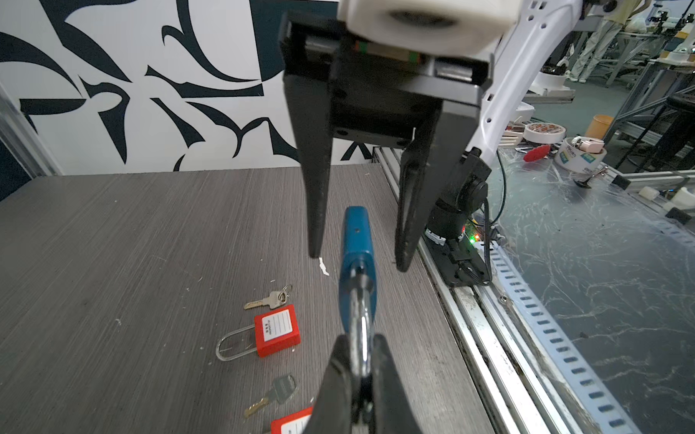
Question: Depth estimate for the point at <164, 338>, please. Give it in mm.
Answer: around 310 mm

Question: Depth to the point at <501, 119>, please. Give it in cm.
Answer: around 31.3 cm

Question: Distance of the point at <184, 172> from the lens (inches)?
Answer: around 22.2 in

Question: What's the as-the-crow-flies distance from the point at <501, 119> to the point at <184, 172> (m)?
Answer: around 0.598 m

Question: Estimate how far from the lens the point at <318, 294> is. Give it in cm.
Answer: around 35.4 cm

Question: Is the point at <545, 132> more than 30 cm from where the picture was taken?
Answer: yes

